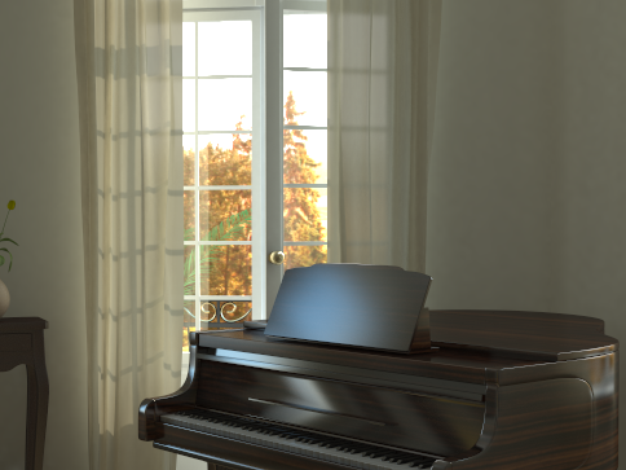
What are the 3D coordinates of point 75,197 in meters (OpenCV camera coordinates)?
(-1.20, -0.19, 5.73)

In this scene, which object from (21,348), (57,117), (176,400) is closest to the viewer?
(176,400)

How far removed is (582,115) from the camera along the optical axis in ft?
18.1

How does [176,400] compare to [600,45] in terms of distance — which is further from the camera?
[600,45]

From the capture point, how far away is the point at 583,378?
3717 millimetres

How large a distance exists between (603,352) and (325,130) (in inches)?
93.5

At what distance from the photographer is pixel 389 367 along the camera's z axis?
3.75m

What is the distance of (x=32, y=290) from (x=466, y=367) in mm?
2912

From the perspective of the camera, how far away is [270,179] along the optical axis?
18.6 ft

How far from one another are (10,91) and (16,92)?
3 centimetres

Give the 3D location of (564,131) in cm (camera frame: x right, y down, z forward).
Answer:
(118, -49, 560)

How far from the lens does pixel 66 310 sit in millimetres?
5736

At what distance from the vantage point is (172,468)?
5516mm

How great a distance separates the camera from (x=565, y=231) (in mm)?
5595

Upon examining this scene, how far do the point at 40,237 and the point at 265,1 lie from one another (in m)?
1.63

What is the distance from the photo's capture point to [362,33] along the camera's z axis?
5.50 metres

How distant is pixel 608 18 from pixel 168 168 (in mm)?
2142

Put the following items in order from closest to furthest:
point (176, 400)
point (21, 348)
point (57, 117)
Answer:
point (176, 400) → point (21, 348) → point (57, 117)

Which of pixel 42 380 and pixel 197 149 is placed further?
pixel 197 149

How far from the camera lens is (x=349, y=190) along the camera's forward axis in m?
5.43

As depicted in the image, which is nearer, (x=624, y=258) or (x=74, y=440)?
(x=624, y=258)

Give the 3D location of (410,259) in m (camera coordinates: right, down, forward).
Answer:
(0.45, 0.12, 5.50)

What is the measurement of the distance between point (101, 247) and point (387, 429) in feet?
7.47
